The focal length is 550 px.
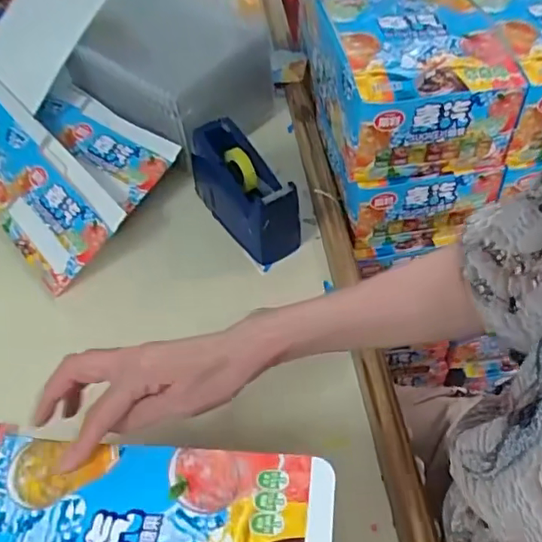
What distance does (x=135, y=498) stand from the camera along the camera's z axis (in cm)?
32.8

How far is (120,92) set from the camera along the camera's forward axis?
24.80 inches

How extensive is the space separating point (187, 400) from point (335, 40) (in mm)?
371

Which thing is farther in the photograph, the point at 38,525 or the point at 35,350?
the point at 35,350

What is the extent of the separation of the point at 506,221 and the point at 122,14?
58.9 cm

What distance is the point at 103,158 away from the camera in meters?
0.627

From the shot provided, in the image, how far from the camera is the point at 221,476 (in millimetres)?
333

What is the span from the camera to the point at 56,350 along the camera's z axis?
575 millimetres

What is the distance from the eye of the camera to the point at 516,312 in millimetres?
321

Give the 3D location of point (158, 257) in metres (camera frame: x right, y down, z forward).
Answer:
(-0.114, -0.013, 0.570)

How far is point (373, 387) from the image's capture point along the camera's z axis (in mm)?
441

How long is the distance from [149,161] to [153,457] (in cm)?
35.6

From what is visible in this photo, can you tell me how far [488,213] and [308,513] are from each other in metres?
0.243

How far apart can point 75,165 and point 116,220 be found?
0.100 m

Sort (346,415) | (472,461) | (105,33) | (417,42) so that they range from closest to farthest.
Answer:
(472,461) < (346,415) < (417,42) < (105,33)

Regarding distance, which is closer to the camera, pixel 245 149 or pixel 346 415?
pixel 346 415

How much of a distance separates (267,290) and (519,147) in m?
0.284

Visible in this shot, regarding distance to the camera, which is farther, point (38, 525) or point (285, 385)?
point (285, 385)

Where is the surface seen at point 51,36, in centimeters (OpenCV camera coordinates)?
(-33.5, -35.6, 89.9)

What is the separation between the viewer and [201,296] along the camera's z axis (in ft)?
1.887

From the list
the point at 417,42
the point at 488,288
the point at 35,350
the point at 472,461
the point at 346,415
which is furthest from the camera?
the point at 35,350

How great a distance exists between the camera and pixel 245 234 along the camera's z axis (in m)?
0.555

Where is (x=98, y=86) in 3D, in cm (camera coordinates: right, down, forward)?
(-19.5, -20.7, 65.8)
